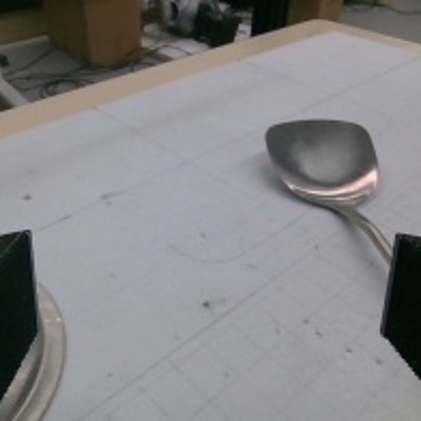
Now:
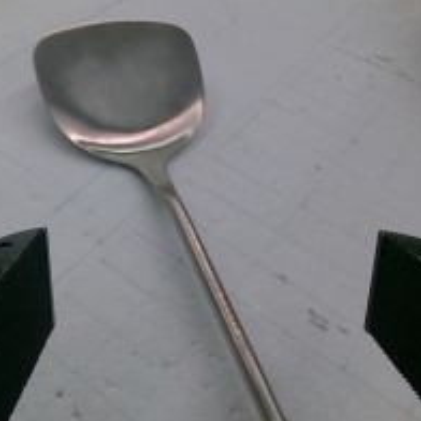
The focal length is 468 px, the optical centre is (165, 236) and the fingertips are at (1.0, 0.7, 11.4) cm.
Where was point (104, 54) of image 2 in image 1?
[309, 139]
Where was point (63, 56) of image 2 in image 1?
[283, 138]
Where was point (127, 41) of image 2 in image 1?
[324, 132]
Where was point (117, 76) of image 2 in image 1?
[318, 152]
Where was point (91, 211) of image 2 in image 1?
[307, 230]
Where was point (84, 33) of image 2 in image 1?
[296, 125]
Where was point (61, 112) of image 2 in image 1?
[283, 170]
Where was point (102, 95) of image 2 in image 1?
[309, 163]
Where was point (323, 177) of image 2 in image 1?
out of view
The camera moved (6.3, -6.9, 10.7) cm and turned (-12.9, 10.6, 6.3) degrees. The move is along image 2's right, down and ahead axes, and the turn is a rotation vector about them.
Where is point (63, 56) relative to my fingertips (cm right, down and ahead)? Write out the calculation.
Same point in image 1: (283, 138)
Lens distortion: small
Without the rotation = (283, 138) rotated by (12.9, -10.6, -6.3) degrees = (182, 16)
Shift in x = 182 - 63 = 119 px
Pixels from centre = 182 - 165 = 17 px
Depth = (focal length × move right - pixels from centre × move ahead) / shift = (468 × 6.3 - 17 × 10.7) / 119 = (2948.4 - 181.9) / 119 = 2766.5 / 119 = 23.2 cm
Right of the camera = (x - centre x) × depth / focal length = (63 - 165) × 23.2 / 468 = -5.1 cm
Down from the camera = (y - centre y) × depth / focal length = (56 - 236) × 23.2 / 468 = -8.9 cm
From the fingertips = (right, down, depth) - fingertips = (-5.1, -8.9, 23.2) - (1.0, 0.7, 11.4) = (-6.1, -9.6, 11.8) cm
Is that point where the fingertips would close? no
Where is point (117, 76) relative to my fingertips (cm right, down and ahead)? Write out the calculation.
Same point in image 1: (318, 152)
Lens distortion: small
Without the rotation = (318, 152) rotated by (12.9, -10.6, -6.3) degrees = (218, 30)
Shift in x = 218 - 117 = 101 px
Pixels from centre = 218 - 165 = 53 px
Depth = (focal length × move right - pixels from centre × move ahead) / shift = (468 × 6.3 - 53 × 10.7) / 101 = (2948.4 - 567.1) / 101 = 2381.3 / 101 = 23.6 cm
Right of the camera = (x - centre x) × depth / focal length = (117 - 165) × 23.6 / 468 = -2.4 cm
Down from the camera = (y - centre y) × depth / focal length = (76 - 236) × 23.6 / 468 = -8.1 cm
From the fingertips = (right, down, depth) - fingertips = (-2.4, -8.1, 23.6) - (1.0, 0.7, 11.4) = (-3.4, -8.8, 12.2) cm
Is that point where the fingertips would close? no
